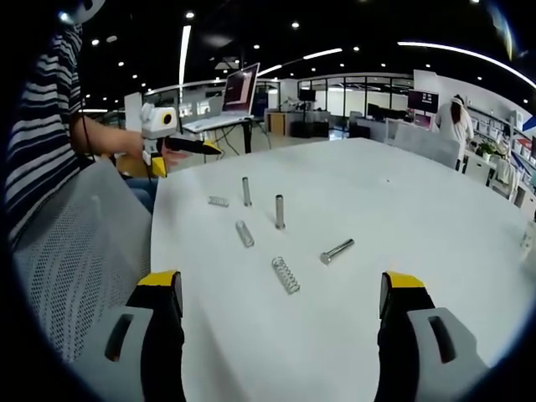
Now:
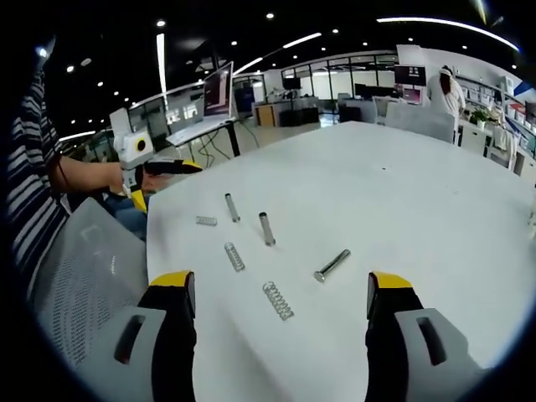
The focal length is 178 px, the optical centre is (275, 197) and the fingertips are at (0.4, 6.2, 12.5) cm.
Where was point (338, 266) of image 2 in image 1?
[342, 252]
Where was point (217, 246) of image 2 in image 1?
[227, 224]
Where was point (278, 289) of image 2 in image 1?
[286, 264]
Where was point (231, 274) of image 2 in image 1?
[240, 249]
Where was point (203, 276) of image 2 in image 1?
[211, 249]
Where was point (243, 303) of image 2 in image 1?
[250, 275]
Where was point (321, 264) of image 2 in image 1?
[327, 248]
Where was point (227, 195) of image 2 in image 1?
[244, 179]
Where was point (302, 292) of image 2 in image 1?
[309, 270]
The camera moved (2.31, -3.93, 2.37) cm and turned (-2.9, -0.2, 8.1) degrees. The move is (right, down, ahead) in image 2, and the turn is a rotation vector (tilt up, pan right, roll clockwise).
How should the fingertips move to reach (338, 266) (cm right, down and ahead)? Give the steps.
In image 1: (342, 252)
Lens distortion: too large to triangulate
Depth ≈ 21.2 cm
Right of the camera ≈ 8.3 cm
Down from the camera ≈ 9.2 cm
From the fingertips = (right, down, depth) - fingertips = (8.3, 9.2, 21.2) - (0.4, 6.2, 12.5) = (7.9, 3.0, 8.7) cm
Between the fingers? no
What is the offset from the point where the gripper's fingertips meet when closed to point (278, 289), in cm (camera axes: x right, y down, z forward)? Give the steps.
In image 1: (286, 264)
Lens distortion: too large to triangulate
Depth ≈ 20.0 cm
Right of the camera ≈ 0.3 cm
Down from the camera ≈ 11.5 cm
From the fingertips = (right, down, depth) - fingertips = (0.3, 11.5, 20.0) - (0.4, 6.2, 12.5) = (-0.1, 5.3, 7.5) cm
Between the fingers? no
